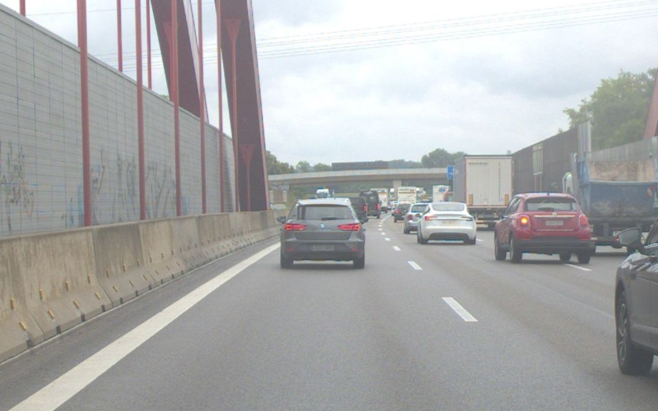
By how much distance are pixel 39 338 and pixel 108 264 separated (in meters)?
6.67

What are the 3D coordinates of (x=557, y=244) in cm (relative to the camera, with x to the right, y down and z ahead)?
(499, 85, 4603)

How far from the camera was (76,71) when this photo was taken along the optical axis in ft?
138

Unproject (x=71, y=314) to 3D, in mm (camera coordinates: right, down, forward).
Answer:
(-2557, 1075, 20978)

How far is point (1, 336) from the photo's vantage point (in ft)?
57.1

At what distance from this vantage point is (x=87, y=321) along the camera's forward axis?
2192cm

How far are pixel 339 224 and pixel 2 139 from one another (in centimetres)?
943

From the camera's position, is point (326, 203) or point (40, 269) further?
point (326, 203)

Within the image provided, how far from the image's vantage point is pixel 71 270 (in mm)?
22060

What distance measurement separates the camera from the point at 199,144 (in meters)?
57.0

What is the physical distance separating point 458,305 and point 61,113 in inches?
556

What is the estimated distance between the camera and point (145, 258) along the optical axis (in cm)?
2969

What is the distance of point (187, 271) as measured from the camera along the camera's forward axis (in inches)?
1364

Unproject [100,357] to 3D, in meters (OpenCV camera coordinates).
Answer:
(-2.05, 1.35, 18.93)

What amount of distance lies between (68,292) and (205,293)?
9.33 m

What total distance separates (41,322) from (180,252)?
1573 cm

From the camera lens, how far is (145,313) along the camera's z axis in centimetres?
2623

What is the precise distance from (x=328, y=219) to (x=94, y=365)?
75.7 feet

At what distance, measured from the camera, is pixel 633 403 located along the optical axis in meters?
15.2
